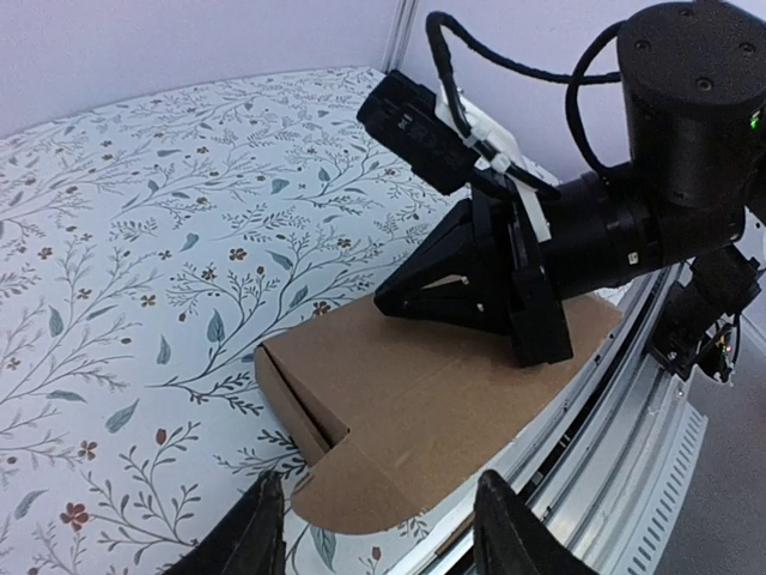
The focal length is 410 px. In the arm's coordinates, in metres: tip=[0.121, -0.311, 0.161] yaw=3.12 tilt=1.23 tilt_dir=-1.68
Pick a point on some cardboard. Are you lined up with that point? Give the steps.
Cardboard: pixel (395, 407)
Spot straight below the gripper: (337, 533)
Offset right in the image ≈ 0.024 m
Offset up in the image ≈ 0.061 m
Image right, in the arm's axes = (cos(yaw), sin(yaw)) = (cos(3.12), sin(3.12)) = (-1.000, 0.022)
Image up, in the arm's axes = (-sin(yaw), cos(yaw)) = (-0.022, -1.000)
Move = offset right × image right + offset up × image up = 0.024 × (-1.000, 0.022) + 0.061 × (-0.022, -1.000) = (-0.025, -0.060) m
Goal = tip + move = (0.121, -0.311) + (-0.025, -0.060) = (0.096, -0.371) m
Length of the move = √((-0.025)² + (-0.060)²) = 0.065 m
Lined up (within 0.02 m)? 0.065 ≥ 0.02, so no
